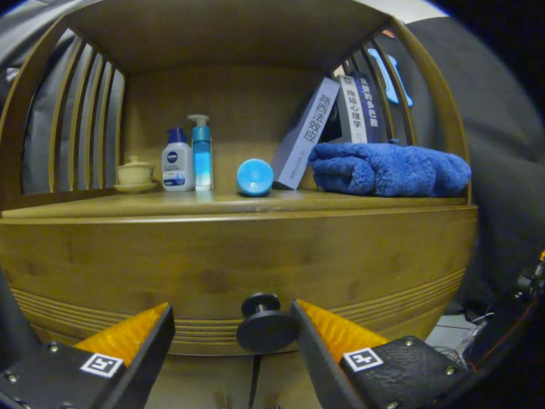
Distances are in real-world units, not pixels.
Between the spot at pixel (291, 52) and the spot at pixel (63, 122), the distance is 50 cm.
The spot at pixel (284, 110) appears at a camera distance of 52 cm.
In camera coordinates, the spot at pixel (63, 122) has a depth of 21 cm.
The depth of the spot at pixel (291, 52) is 43 cm.
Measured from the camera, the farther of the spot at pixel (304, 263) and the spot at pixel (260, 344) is the spot at pixel (304, 263).
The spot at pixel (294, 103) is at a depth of 52 cm.
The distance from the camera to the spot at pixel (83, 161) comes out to 29 cm.
